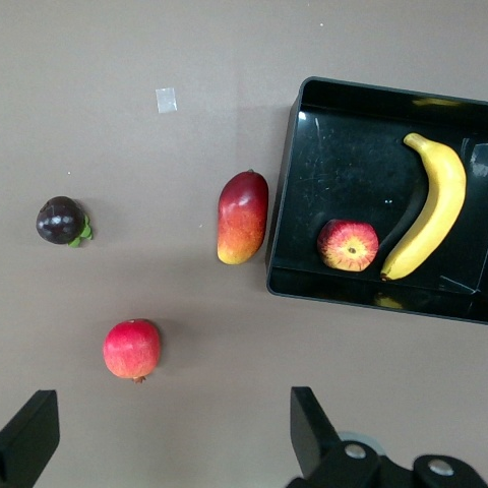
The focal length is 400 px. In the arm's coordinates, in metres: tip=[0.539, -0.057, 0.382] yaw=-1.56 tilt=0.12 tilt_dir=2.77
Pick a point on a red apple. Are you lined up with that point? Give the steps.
Red apple: at (348, 243)
Going straight down, the gripper lands at: (207, 235)
Error right in the image ≈ 0.176 m
Error up in the image ≈ -0.002 m
Image right, in the arm's axes = (cos(yaw), sin(yaw)) = (cos(-1.56), sin(-1.56)) = (0.011, -1.000)
Image up, in the arm's axes = (-sin(yaw), cos(yaw)) = (1.000, 0.011)
Move = error right × image right + error up × image up = 0.176 × (0.011, -1.000) + (-0.002) × (1.000, 0.011) = (0.000, -0.176) m
Target = tip + move = (0.539, -0.057) + (0.000, -0.176) = (0.539, -0.233) m
Length of the move = √(0.000² + (-0.176)²) = 0.176 m
Lined up (within 0.02 m)? 0.176 ≥ 0.02, so no
